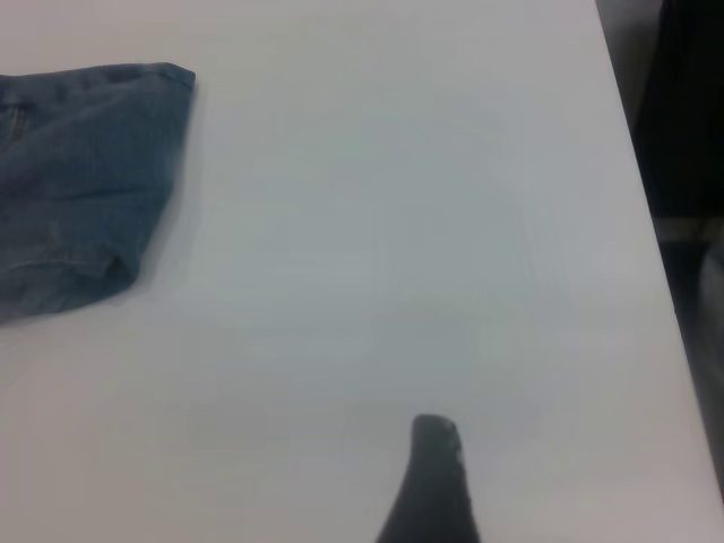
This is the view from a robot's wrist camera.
straight-line distance the surface at 281,525 to the pants at 79,182	30.5 cm.
distance between the surface at 122,276 and the surface at 33,385	9.1 cm.
farther one between the pants at 79,182 and the surface at 281,525	The pants at 79,182.
